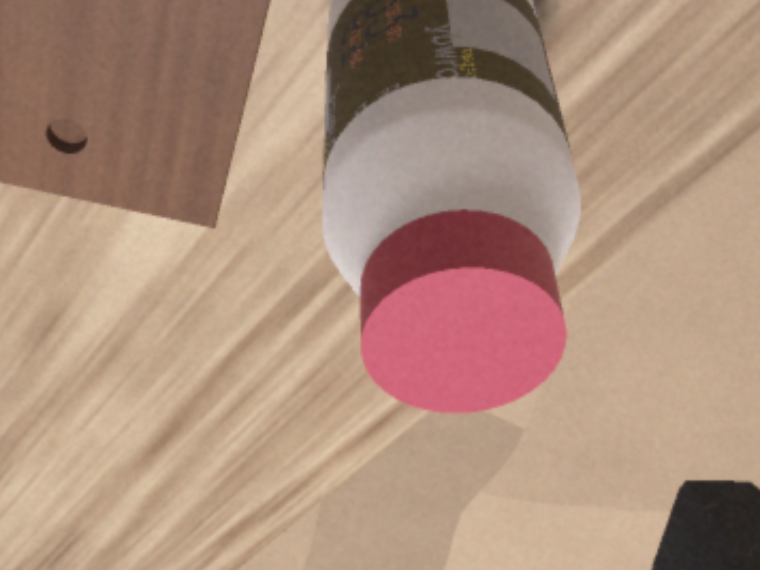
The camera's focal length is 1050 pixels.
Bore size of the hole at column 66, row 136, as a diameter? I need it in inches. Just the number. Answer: 0.4
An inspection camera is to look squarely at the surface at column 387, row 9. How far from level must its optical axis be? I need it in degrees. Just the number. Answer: 0
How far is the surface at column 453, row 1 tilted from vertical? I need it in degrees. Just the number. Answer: 0
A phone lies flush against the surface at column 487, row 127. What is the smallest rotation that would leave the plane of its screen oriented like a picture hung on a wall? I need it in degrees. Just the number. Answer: 24
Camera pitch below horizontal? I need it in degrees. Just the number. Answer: 49
